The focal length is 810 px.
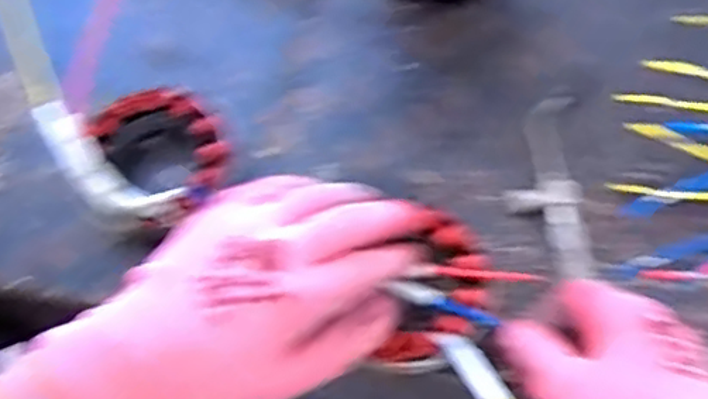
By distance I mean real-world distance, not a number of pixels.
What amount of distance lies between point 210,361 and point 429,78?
0.799 feet

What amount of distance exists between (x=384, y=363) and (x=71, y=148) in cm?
20.9

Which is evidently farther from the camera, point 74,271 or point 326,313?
point 74,271

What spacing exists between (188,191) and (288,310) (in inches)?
5.05

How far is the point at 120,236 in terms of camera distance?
476mm

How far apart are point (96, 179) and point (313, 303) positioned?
6.31 inches

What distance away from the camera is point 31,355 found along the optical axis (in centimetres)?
36.6

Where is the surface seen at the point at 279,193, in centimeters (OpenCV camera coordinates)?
(-3.5, -0.3, 38.3)

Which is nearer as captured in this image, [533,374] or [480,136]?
[533,374]

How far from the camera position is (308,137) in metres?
0.495

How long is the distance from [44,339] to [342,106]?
0.222 m

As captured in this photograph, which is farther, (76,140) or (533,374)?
(76,140)

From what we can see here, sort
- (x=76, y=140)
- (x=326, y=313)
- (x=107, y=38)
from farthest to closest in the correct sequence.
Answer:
1. (x=107, y=38)
2. (x=76, y=140)
3. (x=326, y=313)

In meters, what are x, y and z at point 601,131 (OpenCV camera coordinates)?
(0.148, -0.040, 0.478)

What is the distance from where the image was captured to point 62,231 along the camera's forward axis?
18.65 inches

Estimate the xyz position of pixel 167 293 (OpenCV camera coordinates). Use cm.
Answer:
(-8.1, 4.1, 35.7)

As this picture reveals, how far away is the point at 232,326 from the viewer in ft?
1.133

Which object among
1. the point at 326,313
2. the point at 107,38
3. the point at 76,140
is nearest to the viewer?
the point at 326,313

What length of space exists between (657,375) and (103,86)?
354mm

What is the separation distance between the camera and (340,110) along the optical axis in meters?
0.501

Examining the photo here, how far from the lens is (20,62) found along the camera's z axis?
0.521 m

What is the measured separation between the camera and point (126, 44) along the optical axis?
503mm

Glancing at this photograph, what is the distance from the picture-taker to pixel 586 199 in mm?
457
